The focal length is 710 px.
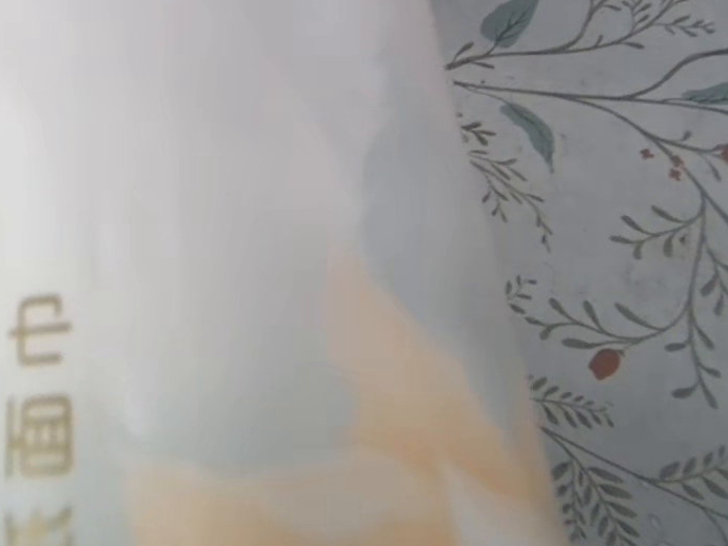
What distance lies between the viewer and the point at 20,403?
0.064 meters

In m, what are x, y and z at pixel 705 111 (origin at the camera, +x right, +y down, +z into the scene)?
(0.122, -0.060, 0.309)

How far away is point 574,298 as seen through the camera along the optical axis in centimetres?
28.0

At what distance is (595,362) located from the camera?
277mm

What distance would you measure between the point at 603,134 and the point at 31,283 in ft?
0.864

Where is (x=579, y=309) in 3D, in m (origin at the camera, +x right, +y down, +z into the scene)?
(0.068, 0.009, 0.280)

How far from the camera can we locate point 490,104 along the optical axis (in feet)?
0.958

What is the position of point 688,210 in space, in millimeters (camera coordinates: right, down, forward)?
(109, -24, 297)

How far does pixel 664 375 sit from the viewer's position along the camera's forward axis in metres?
0.281

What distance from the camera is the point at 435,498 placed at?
6.9 cm

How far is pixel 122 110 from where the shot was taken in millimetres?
78

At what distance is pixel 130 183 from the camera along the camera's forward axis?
75 mm

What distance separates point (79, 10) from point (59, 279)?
34mm

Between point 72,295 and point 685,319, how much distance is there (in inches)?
10.00

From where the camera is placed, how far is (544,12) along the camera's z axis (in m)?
0.307
